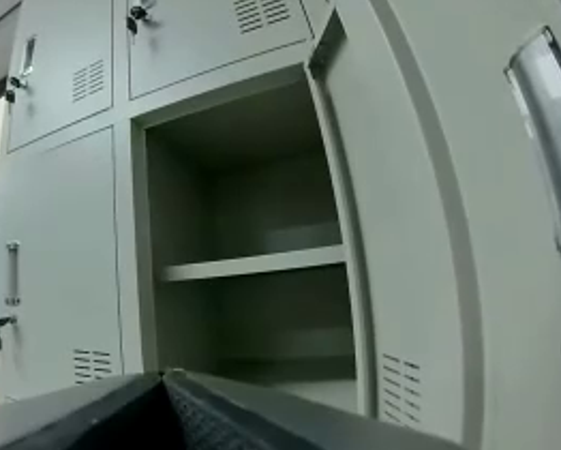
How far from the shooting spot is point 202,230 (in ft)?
2.147

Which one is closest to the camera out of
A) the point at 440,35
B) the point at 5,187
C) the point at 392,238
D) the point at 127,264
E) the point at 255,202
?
the point at 440,35

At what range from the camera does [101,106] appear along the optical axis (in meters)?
0.412

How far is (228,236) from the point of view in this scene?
76.6cm

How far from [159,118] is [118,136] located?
6.3 centimetres

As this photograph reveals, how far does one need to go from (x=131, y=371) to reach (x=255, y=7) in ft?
1.638

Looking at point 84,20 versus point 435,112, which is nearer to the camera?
point 435,112

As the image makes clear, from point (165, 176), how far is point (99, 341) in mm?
274

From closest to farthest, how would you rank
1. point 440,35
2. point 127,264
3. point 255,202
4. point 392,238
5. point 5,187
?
point 440,35
point 392,238
point 127,264
point 5,187
point 255,202

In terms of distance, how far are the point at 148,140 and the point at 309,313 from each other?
1.623 feet

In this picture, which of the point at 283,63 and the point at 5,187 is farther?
the point at 5,187

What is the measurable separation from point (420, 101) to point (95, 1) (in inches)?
22.99

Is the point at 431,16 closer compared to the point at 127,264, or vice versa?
the point at 431,16

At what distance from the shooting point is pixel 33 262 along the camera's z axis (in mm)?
394

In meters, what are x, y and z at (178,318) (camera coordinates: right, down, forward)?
(-0.157, 0.153, 0.493)

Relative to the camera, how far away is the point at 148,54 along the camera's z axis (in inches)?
16.11

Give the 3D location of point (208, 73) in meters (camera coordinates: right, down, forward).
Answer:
(-0.083, -0.195, 0.386)

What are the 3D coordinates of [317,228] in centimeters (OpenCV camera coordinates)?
(8.2, 0.7, 73.8)

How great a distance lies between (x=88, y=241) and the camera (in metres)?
0.382

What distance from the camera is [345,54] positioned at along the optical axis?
11.92 inches

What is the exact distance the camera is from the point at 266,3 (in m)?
0.388

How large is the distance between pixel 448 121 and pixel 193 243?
0.477m

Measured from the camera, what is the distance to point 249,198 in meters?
0.771
